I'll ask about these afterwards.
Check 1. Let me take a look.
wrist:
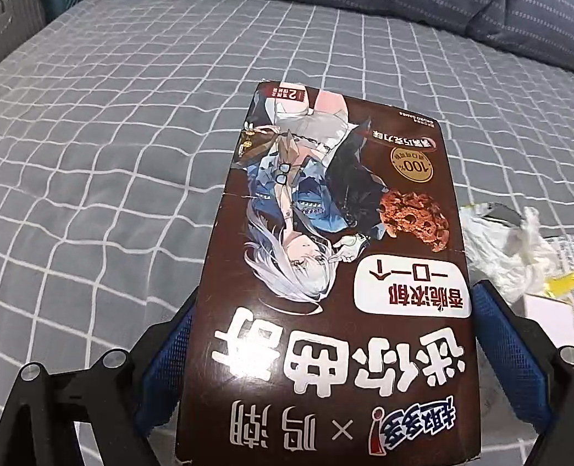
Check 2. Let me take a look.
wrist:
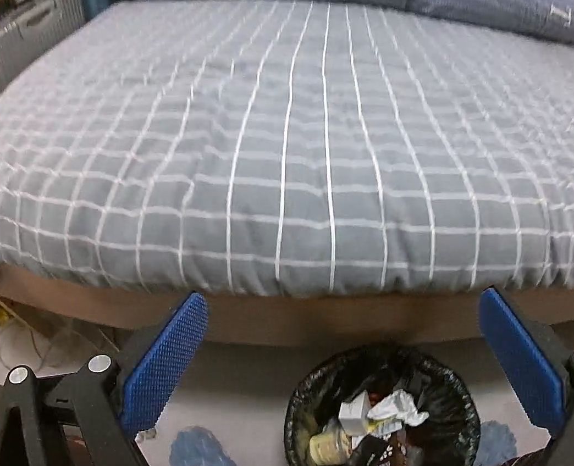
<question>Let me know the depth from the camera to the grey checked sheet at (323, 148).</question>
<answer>Approx. 14.1 in.</answer>
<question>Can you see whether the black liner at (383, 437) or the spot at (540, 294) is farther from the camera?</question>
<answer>The black liner at (383, 437).</answer>
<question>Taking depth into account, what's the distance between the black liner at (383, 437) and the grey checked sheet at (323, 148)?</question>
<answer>Approx. 19.6 in.</answer>
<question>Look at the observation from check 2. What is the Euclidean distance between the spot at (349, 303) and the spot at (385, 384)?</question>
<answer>Approx. 10.0 in.</answer>
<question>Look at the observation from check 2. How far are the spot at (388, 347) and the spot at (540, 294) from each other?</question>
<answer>Approx. 9.3 in.</answer>
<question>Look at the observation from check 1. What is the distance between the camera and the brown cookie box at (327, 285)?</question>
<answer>Approx. 3.8 in.</answer>
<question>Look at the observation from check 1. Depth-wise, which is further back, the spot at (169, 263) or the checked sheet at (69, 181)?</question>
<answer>The checked sheet at (69, 181).</answer>
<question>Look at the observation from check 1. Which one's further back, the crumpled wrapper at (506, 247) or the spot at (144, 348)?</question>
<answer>The crumpled wrapper at (506, 247).</answer>
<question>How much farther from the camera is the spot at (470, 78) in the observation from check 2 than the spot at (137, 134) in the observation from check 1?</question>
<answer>7.7 in.</answer>
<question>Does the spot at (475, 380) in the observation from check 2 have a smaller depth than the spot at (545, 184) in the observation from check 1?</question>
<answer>No.</answer>
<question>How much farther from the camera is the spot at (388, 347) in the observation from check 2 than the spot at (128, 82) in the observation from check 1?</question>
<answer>3.9 in.</answer>
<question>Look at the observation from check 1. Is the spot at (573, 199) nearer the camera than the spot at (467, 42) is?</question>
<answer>Yes.</answer>
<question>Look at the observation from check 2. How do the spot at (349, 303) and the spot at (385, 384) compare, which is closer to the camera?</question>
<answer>The spot at (349, 303).</answer>
